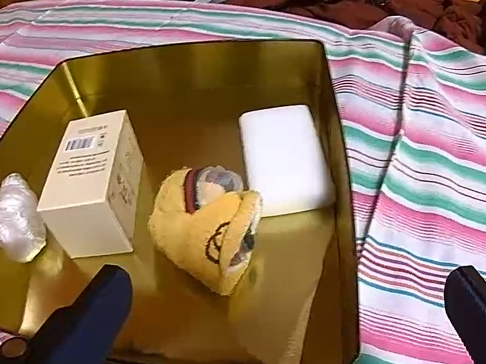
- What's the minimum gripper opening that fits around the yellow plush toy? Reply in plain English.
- About 6.3 centimeters.
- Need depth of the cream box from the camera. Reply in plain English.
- That's 19.1 centimeters.
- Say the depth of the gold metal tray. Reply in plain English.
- 32.4 centimeters or so.
